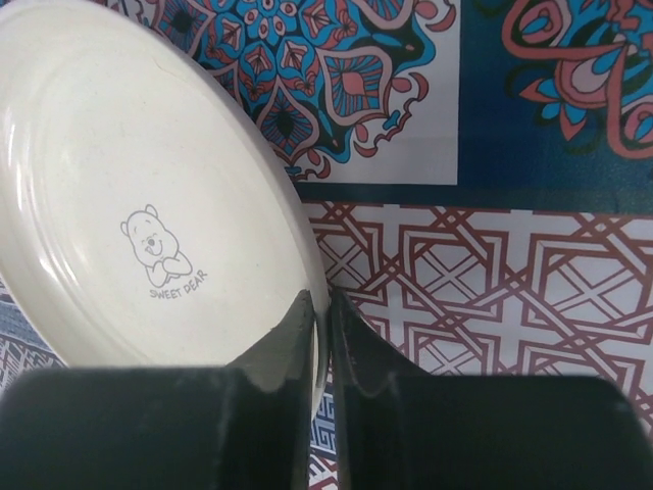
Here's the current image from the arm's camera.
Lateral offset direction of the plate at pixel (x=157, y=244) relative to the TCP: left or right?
Left
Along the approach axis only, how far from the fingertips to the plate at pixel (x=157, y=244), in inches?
1.4 inches
